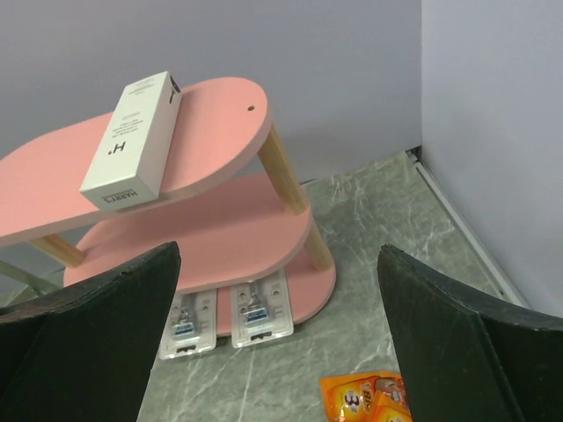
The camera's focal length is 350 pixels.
Pixel <276, 246> — depth, in centimetres? Leave out the unit. -> 44.3
Work out how far pixel <436, 206> is from the camera's viewpoint. I need it in centimetres. Leave out the unit. -> 63.3
Can you tell how far pixel <202, 276> is from the camera, in centimetres? Leave out the unit. -> 44.9
